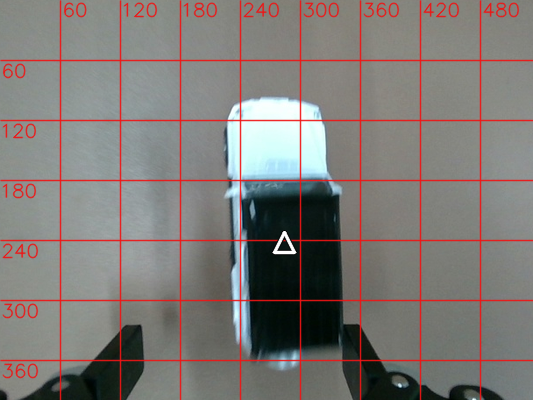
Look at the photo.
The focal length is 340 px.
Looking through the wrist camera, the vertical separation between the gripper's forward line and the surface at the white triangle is 1.9 inches up.
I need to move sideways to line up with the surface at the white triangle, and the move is 0.7 inches to the right.
